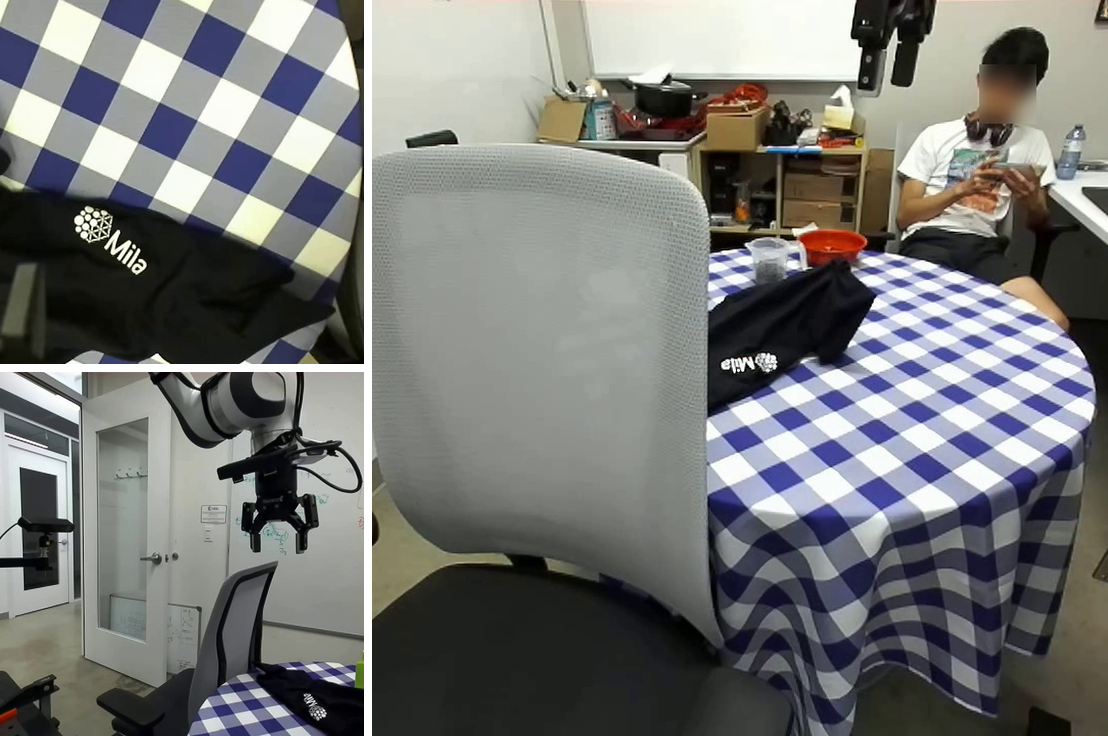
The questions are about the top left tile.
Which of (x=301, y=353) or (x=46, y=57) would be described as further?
(x=301, y=353)

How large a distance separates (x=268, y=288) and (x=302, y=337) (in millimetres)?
87

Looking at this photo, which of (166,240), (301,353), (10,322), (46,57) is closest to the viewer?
(10,322)

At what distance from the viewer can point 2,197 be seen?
0.56 metres

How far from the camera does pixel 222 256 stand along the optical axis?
61.2cm

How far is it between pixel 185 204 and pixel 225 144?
71mm

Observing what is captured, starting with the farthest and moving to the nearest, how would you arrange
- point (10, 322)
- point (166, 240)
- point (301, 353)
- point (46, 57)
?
1. point (301, 353)
2. point (166, 240)
3. point (46, 57)
4. point (10, 322)

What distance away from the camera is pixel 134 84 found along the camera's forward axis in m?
0.55

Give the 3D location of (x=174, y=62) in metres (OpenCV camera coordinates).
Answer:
(-0.008, -0.108, 0.551)

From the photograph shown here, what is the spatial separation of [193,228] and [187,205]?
0.089ft

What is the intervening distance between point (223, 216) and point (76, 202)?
0.15m

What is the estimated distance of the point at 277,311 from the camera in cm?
62.1

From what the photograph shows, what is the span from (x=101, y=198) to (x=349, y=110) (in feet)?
0.81

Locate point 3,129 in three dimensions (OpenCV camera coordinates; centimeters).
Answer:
(-17.2, -5.2, 55.6)

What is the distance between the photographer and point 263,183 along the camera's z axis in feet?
1.97

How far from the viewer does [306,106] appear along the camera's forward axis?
57.5cm

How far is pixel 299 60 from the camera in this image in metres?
0.56

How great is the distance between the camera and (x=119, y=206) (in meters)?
0.59

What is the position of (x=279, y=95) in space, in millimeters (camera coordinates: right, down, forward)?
(88, -79, 570)

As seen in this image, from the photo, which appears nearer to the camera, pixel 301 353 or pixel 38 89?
pixel 38 89

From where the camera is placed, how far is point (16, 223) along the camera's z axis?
0.56 meters

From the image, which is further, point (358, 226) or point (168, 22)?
point (358, 226)

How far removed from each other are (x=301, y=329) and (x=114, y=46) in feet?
1.13
